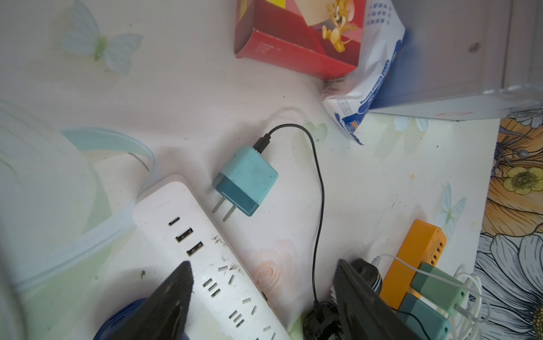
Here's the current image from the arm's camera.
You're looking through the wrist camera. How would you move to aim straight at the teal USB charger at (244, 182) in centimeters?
1.8 left, 0.4 up

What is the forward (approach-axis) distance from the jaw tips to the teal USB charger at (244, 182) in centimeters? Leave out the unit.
7.3

